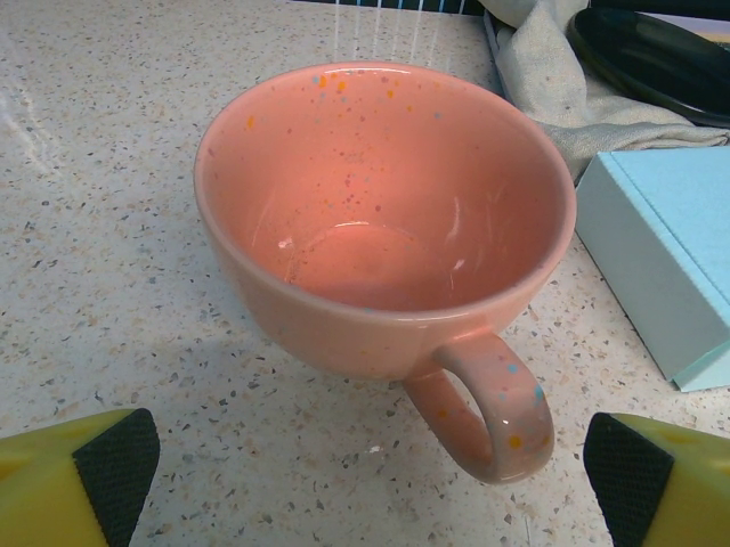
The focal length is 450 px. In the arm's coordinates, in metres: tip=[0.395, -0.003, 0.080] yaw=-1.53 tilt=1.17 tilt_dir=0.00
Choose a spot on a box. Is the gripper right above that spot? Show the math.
Box: at (653, 227)
Going straight down, the gripper lands at: (350, 508)
Error right in the picture ≈ 0.120 m
Error up in the picture ≈ 0.100 m
Picture right, in the arm's axes = (cos(yaw), sin(yaw)) = (cos(-1.53), sin(-1.53)) = (0.041, -0.999)
Picture up, in the arm's axes = (-sin(yaw), cos(yaw)) = (0.999, 0.041)
Move = error right * picture right + error up * picture up = 0.120 * (0.041, -0.999) + 0.100 * (0.999, 0.041) = (0.105, -0.116) m
Goal = tip + move = (0.395, -0.003) + (0.105, -0.116) = (0.500, -0.119) m
Length of the move = sqrt(0.105^2 + (-0.116)^2) = 0.156 m
Lined up (within 0.02 m)? 0.156 >= 0.02, so no
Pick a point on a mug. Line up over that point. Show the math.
Mug: at (386, 207)
Going straight down, the gripper lands at: (350, 508)
Error right in the picture ≈ 0.010 m
Error up in the picture ≈ 0.114 m
Picture right, in the arm's axes = (cos(yaw), sin(yaw)) = (cos(-1.53), sin(-1.53)) = (0.041, -0.999)
Picture up, in the arm's axes = (-sin(yaw), cos(yaw)) = (0.999, 0.041)
Move = error right * picture right + error up * picture up = 0.010 * (0.041, -0.999) + 0.114 * (0.999, 0.041) = (0.114, -0.005) m
Goal = tip + move = (0.395, -0.003) + (0.114, -0.005) = (0.509, -0.008) m
Length of the move = sqrt(0.114^2 + (-0.005)^2) = 0.114 m
Lined up before the move (within 0.02 m)? 0.114 >= 0.02, so no
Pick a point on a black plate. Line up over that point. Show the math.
Black plate: at (659, 63)
Going straight down, the gripper lands at: (350, 508)
Error right in the picture ≈ 0.214 m
Error up in the picture ≈ 0.293 m
Picture right, in the arm's axes = (cos(yaw), sin(yaw)) = (cos(-1.53), sin(-1.53)) = (0.041, -0.999)
Picture up, in the arm's axes = (-sin(yaw), cos(yaw)) = (0.999, 0.041)
Move = error right * picture right + error up * picture up = 0.214 * (0.041, -0.999) + 0.293 * (0.999, 0.041) = (0.301, -0.202) m
Goal = tip + move = (0.395, -0.003) + (0.301, -0.202) = (0.696, -0.205) m
Length of the move = sqrt(0.301^2 + (-0.202)^2) = 0.362 m
Lined up before the move (within 0.02 m)? 0.362 >= 0.02, so no
